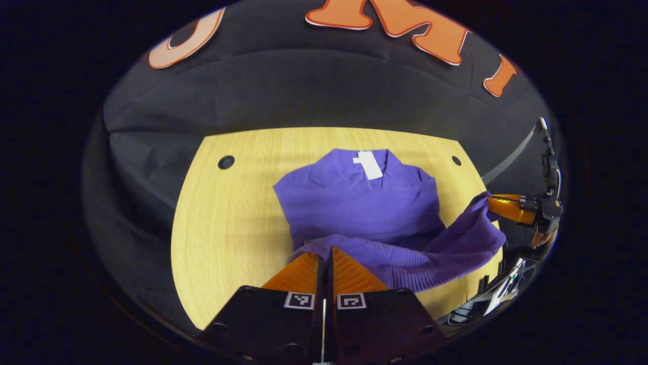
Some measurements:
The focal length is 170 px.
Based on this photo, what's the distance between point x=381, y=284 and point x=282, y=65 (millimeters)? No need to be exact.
415
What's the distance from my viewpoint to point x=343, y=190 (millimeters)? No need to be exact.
401
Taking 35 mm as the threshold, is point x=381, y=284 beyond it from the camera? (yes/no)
yes
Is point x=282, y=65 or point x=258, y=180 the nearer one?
point x=282, y=65
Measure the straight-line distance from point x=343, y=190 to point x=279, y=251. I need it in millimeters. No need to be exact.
224
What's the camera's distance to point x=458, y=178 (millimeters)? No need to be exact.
464
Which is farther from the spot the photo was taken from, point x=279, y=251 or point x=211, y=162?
point x=211, y=162
